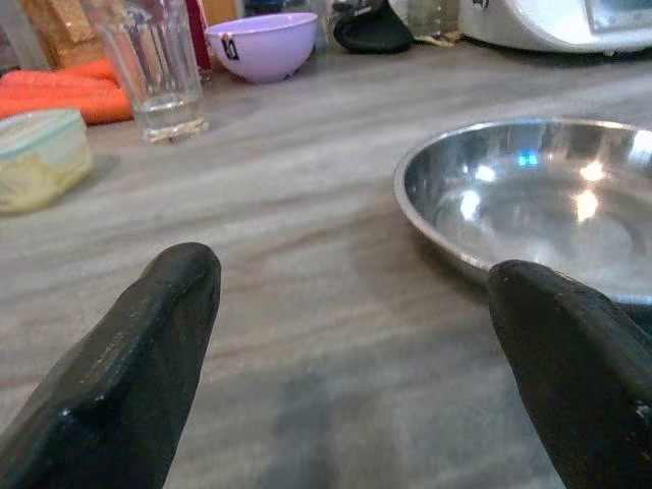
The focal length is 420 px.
**Camera-to-bowl at (x=530, y=204) range?**
About 0.211 meters.

**Estimate the distance between the camera and the point at (x=379, y=373).**
About 0.144 meters.

